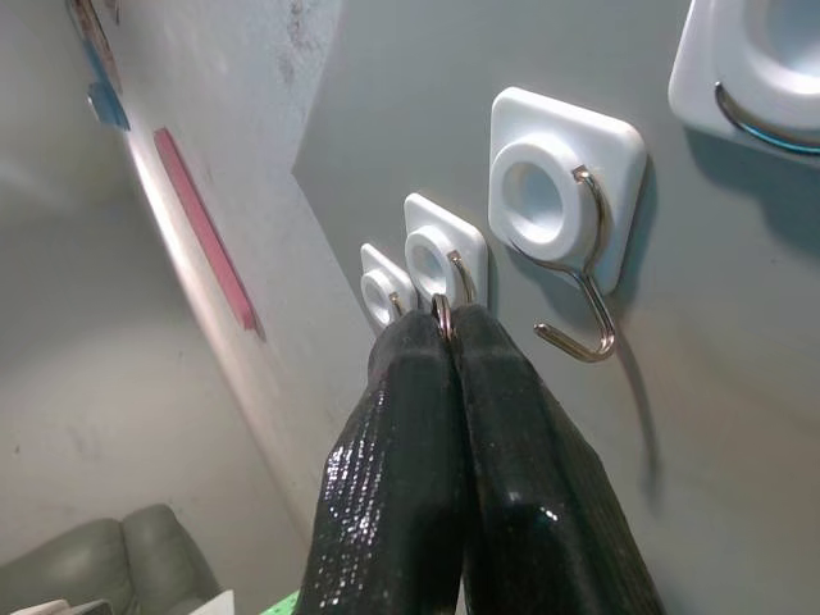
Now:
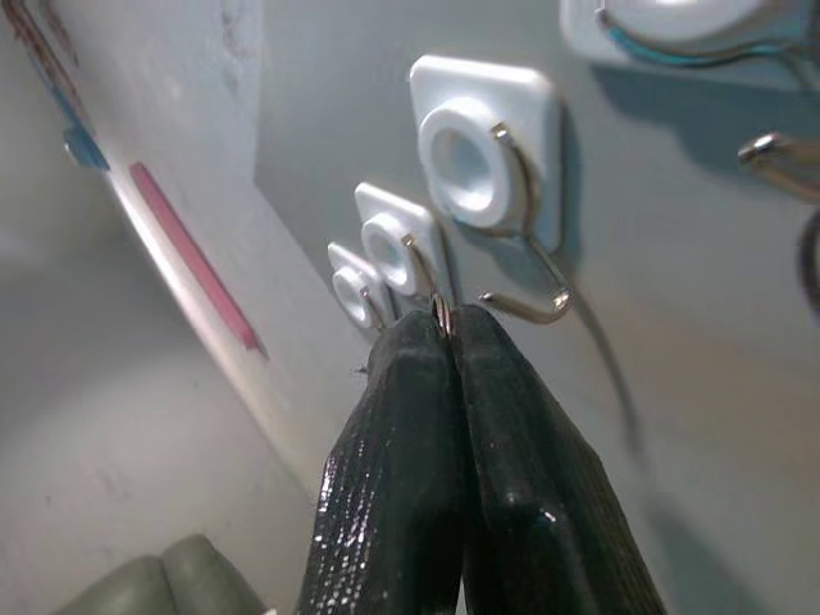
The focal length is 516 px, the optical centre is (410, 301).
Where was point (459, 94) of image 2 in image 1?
[544, 131]
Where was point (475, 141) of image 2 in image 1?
[554, 179]
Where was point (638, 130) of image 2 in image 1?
[723, 197]
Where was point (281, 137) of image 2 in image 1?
[332, 133]
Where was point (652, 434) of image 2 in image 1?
[672, 481]
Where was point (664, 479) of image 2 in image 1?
[675, 526]
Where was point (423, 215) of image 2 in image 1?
[474, 236]
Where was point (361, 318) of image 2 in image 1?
[384, 321]
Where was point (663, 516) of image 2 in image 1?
[665, 560]
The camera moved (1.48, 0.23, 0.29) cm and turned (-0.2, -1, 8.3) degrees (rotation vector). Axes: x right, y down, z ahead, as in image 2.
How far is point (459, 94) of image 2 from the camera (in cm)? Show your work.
Match in image 1: (544, 131)
Lens distortion: small
Without the rotation = (544, 131) rotated by (0.2, 1, -8.3) degrees = (528, 110)
Disparity in x = 528 − 459 = 69 px
Pixels from centre = 528 − 410 = 118 px
Depth = (focal length × move right − pixels from centre × move ahead) ÷ disparity = (516 × 1.48 − 118 × 0.29) ÷ 69 = (763.68 − 34.22) ÷ 69 = 729.46 ÷ 69 = 10.6 cm
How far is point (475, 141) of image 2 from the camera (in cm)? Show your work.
Match in image 1: (554, 179)
Lens distortion: small
Without the rotation = (554, 179) rotated by (0.2, 1, -8.3) degrees = (544, 156)
Disparity in x = 544 − 475 = 69 px
Pixels from centre = 544 − 410 = 134 px
Depth = (focal length × move right − pixels from centre × move ahead) ÷ disparity = (516 × 1.48 − 134 × 0.29) ÷ 69 = (763.68 − 38.86) ÷ 69 = 724.82 ÷ 69 = 10.5 cm
